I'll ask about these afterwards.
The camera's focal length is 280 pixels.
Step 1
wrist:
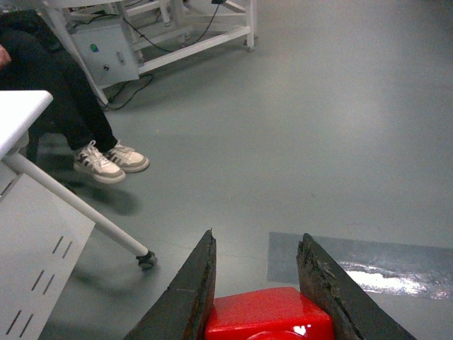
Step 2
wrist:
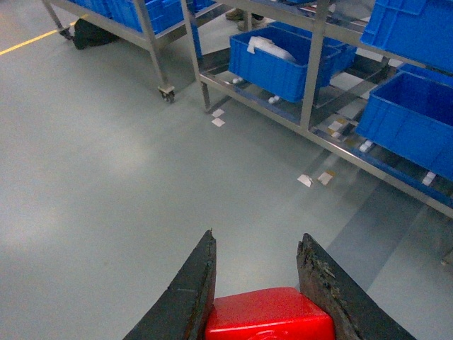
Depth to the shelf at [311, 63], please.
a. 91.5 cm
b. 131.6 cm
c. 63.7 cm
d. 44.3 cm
a
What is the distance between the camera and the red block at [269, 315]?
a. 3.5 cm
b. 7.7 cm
b
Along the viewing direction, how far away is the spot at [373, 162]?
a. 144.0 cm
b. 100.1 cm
b
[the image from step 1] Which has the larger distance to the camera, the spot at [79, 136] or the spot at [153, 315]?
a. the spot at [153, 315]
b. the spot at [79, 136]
b
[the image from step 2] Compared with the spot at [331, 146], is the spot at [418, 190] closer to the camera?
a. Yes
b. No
a
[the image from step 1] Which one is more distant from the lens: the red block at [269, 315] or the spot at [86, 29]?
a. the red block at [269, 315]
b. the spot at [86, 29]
b
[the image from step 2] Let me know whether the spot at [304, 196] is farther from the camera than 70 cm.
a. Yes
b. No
a
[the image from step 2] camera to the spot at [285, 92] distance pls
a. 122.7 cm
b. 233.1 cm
a
